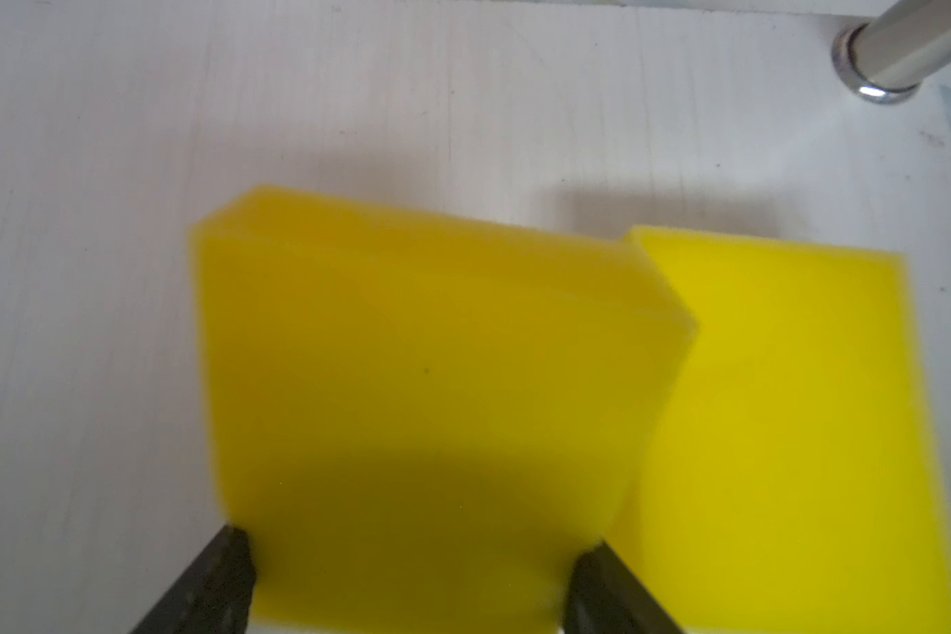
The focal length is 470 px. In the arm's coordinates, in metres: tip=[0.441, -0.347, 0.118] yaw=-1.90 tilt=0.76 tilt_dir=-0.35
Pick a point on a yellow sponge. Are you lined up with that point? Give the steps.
Yellow sponge: at (428, 383)
Where the gripper would land if it went straight down: (403, 549)
Gap right in the picture ≈ 0.003 m
Gap up in the picture ≈ 0.028 m
Picture right, in the arm's axes = (cos(yaw), sin(yaw)) = (cos(-1.90), sin(-1.90)) = (-0.323, -0.946)
Picture up, in the arm's axes = (-sin(yaw), cos(yaw)) = (0.946, -0.323)
Move = gap right × picture right + gap up × picture up = 0.003 × (-0.323, -0.946) + 0.028 × (0.946, -0.323) = (0.026, -0.012) m
Target = tip + move = (0.441, -0.347) + (0.026, -0.012) = (0.467, -0.359) m
Distance to move = √(0.026² + (-0.012)²) = 0.029 m
Lined up (within 0.02 m)? 0.029 ≥ 0.02, so no
